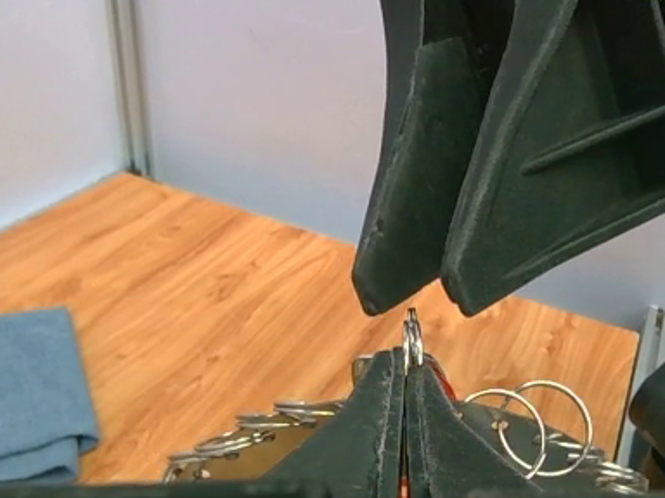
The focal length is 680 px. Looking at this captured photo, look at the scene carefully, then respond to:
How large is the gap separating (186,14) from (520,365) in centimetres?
59.7

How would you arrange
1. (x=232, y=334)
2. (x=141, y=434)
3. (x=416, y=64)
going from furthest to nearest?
(x=232, y=334)
(x=141, y=434)
(x=416, y=64)

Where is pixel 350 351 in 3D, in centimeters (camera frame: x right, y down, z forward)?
(1.9, 10.1, 66.3)

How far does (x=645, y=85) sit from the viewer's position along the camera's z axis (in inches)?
6.56

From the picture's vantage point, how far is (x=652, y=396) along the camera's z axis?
1.452 feet

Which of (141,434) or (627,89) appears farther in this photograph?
(141,434)

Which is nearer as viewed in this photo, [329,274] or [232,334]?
[232,334]

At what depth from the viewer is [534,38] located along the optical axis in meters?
0.154

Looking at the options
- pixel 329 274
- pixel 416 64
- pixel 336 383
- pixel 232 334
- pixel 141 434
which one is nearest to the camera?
pixel 416 64

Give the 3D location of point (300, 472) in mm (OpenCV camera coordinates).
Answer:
(-4, 27, 82)

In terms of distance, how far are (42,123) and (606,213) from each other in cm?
82.8

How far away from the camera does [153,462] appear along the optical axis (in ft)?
1.755

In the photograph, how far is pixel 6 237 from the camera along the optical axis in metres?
0.809

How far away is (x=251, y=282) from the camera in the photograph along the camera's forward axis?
2.487 feet

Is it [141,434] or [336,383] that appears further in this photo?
[336,383]

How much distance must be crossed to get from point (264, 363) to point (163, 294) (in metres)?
0.155

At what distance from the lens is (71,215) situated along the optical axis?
86.2 cm

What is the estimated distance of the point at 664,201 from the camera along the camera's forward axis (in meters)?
0.167

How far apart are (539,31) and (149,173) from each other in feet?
3.052

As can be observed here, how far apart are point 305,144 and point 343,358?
33.5 cm

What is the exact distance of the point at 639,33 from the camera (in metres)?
0.163

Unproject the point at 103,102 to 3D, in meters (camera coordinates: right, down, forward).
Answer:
(-0.301, -0.192, 0.945)

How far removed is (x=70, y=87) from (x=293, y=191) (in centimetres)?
30.2
